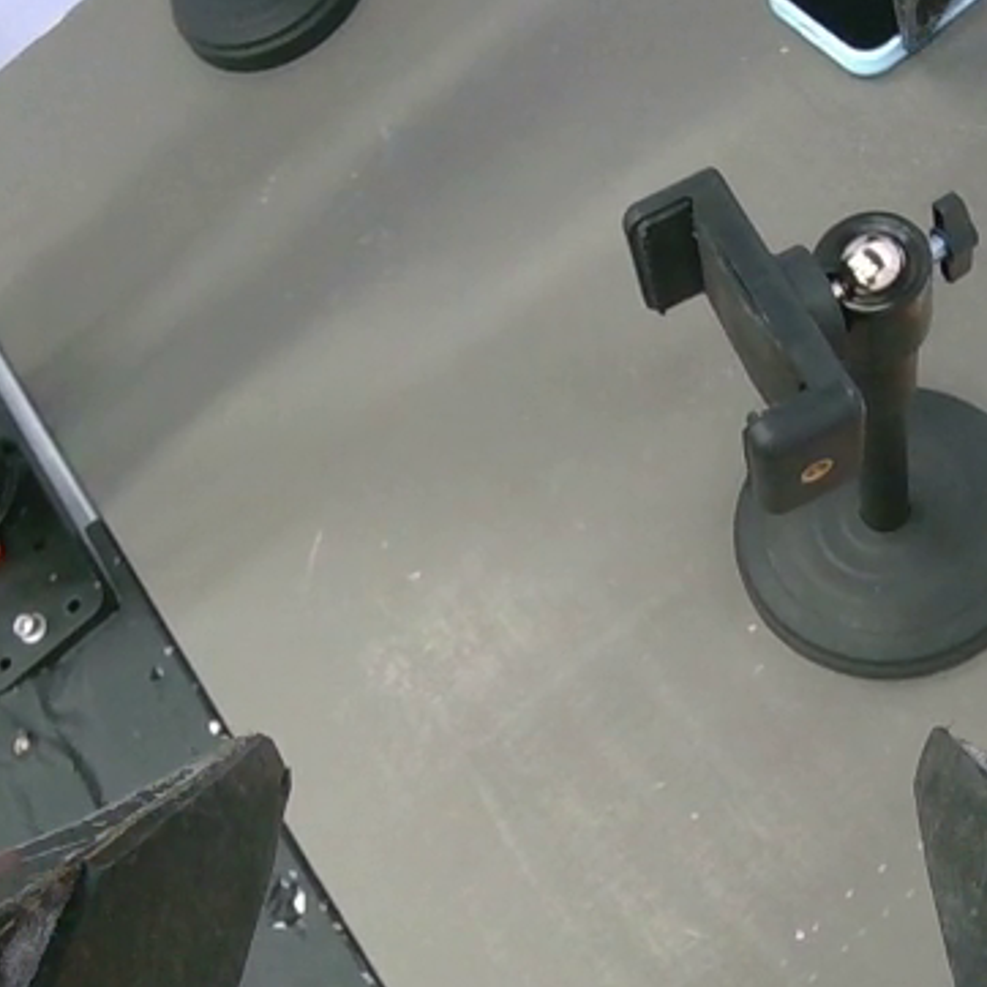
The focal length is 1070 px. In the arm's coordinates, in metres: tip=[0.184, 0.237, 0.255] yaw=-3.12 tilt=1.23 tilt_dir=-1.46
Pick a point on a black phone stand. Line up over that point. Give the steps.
Black phone stand: pixel (890, 511)
Where the gripper would land: (768, 901)
Gap right in the image ≈ 0.051 m
Gap up in the image ≈ 0.128 m
Image right, in the arm's axes = (cos(yaw), sin(yaw)) = (cos(-3.12), sin(-3.12)) = (-1.000, -0.022)
Image up, in the arm's axes = (-sin(yaw), cos(yaw)) = (0.022, -1.000)
Move = gap right · image right + gap up · image up = 0.051 · (-1.000, -0.022) + 0.128 · (0.022, -1.000) = (-0.048, -0.129) m
Goal = tip + move = (0.184, 0.237) + (-0.048, -0.129) = (0.136, 0.108) m
Length of the move = √((-0.048)² + (-0.129)²) = 0.138 m
Lined up before the move (within 0.02 m)? 0.138 ≥ 0.02, so no
